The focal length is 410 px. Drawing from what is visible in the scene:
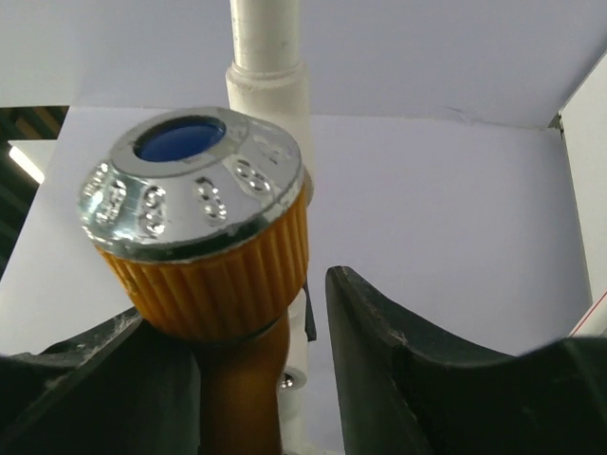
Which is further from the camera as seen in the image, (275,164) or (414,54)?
(414,54)

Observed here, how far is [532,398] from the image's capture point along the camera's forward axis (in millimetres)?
44

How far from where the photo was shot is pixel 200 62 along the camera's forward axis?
68.8 centimetres

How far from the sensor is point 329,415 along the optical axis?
0.569 metres

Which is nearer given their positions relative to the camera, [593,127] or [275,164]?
[275,164]

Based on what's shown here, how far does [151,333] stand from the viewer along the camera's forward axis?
8.6 centimetres

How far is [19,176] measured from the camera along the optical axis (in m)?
1.961

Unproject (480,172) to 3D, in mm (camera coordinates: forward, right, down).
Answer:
(744, 314, -97)

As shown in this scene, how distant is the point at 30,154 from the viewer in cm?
99.2

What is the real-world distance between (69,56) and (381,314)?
0.808m

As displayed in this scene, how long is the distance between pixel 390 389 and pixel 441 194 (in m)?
0.687

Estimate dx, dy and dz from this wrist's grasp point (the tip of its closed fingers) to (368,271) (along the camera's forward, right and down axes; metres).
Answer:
(0.516, 0.114, 0.053)

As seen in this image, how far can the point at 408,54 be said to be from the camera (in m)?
0.648

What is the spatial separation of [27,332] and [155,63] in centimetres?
49.3

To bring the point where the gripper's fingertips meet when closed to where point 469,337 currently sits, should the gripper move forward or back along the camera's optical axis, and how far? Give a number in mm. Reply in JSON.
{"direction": "forward", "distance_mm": 472}

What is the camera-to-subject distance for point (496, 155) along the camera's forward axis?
0.758 m

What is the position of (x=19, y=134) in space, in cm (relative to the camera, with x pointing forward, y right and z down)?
(222.3, -162.0, -53.4)

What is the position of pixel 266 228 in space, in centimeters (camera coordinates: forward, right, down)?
(7.8, -0.7, 0.0)

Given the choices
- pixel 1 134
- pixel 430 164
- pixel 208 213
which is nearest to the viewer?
pixel 208 213

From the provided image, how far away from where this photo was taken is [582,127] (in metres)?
0.625

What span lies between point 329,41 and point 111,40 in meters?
0.361

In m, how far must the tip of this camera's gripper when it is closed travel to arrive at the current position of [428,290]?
0.550

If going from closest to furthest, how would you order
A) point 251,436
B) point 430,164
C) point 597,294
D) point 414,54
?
point 251,436, point 597,294, point 414,54, point 430,164

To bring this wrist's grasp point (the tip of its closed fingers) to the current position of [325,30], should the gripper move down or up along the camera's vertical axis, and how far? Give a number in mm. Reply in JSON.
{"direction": "up", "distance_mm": 317}

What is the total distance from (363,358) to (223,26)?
0.636 m

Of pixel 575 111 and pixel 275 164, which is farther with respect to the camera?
pixel 575 111

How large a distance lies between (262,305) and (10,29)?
0.818m
